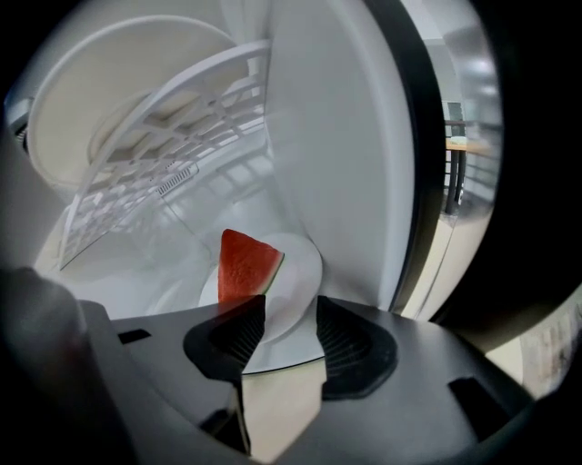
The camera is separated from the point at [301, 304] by 11.1 centimeters.
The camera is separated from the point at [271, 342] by 9.6 centimeters.
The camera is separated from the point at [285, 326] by 10.1 centimeters.
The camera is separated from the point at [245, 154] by 19.7 centimeters.
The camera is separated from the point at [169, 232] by 21.8 centimeters.
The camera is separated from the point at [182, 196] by 20.1 centimeters.
